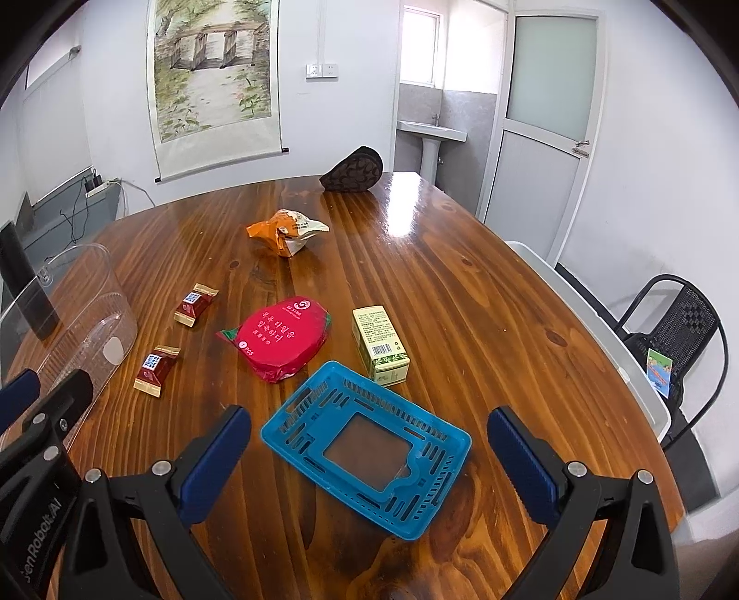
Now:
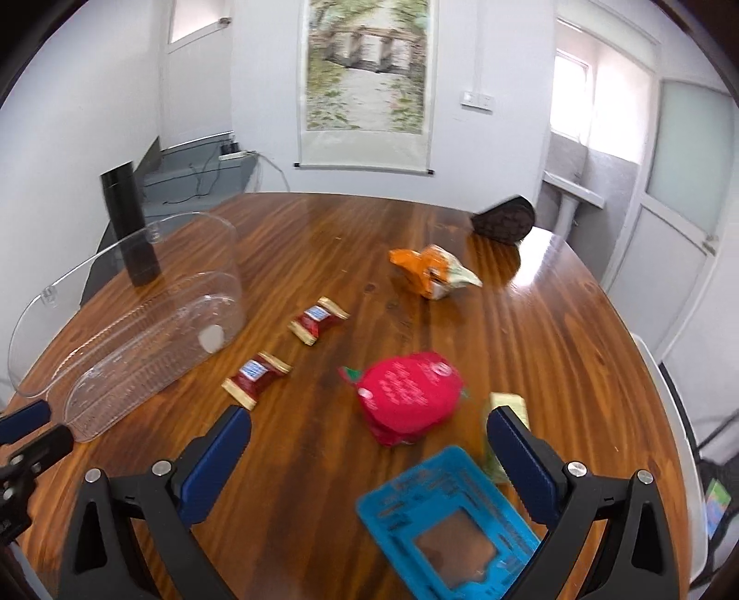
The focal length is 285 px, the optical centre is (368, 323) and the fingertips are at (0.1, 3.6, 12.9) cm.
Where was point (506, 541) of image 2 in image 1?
[415, 433]
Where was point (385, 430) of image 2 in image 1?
[267, 369]
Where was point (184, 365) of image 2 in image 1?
[100, 384]
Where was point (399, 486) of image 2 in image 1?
[291, 409]
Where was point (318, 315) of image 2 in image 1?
[192, 299]
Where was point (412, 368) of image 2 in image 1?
[277, 312]
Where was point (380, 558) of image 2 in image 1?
[305, 481]
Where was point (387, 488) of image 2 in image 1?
[282, 414]
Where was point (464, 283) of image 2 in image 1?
[313, 232]
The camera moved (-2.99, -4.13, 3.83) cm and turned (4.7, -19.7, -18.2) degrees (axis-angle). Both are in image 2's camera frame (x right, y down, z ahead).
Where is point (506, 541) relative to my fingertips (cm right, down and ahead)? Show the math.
Same point in image 1: (415, 433)
Lens distortion: too large to triangulate
Depth ≈ 14.4 cm
Right of the camera ≈ 10.2 cm
Down from the camera ≈ 16.0 cm
Offset = (right, down, depth) - fingertips = (10.2, 16.0, 14.4) - (0.1, 3.6, 12.9) = (10.1, 12.4, 1.5) cm
Between the fingers? no
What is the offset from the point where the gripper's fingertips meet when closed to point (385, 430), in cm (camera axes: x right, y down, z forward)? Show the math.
Same point in image 1: (267, 369)
Lens distortion: too large to triangulate
Depth ≈ 21.5 cm
Right of the camera ≈ 1.4 cm
Down from the camera ≈ 8.5 cm
Offset = (right, down, depth) - fingertips = (1.4, 8.5, 21.5) - (0.1, 3.6, 12.9) = (1.3, 4.9, 8.6) cm
Between the fingers? no
